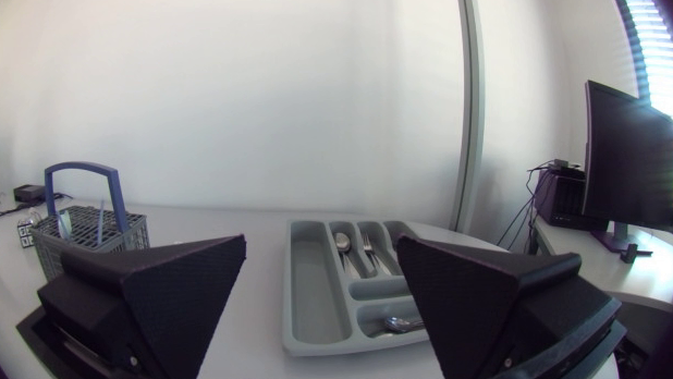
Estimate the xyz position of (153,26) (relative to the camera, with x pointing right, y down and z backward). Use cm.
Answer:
(-65.0, -57.7, -55.3)

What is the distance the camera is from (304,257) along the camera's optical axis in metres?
0.500

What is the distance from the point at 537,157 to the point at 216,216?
5.132ft

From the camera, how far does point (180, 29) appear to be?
23.17 inches

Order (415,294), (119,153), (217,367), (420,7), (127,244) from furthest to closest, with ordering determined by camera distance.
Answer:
(420,7), (119,153), (127,244), (217,367), (415,294)

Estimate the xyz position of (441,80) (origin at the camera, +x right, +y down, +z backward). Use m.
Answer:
(0.411, -0.416, -0.828)

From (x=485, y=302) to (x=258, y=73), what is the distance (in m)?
0.807

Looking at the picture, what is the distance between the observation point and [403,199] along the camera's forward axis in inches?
35.42

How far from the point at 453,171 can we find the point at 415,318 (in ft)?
2.476

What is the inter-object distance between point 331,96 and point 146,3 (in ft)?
2.736

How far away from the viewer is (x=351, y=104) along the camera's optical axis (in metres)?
0.781

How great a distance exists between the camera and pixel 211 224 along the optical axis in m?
0.615

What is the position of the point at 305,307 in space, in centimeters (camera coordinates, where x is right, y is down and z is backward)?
(-4.5, 18.0, -34.4)

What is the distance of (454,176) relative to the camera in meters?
0.931

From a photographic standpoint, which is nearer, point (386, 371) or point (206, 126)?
point (386, 371)

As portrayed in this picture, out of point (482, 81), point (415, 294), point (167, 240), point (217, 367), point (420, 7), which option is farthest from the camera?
point (420, 7)

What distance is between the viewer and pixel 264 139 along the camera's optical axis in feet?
2.453

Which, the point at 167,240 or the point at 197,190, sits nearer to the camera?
the point at 167,240

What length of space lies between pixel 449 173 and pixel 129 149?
1.217m

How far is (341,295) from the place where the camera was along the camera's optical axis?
0.331 meters

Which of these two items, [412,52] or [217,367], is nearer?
[217,367]

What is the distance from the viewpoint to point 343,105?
2.546 ft

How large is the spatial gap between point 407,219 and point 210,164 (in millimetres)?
734
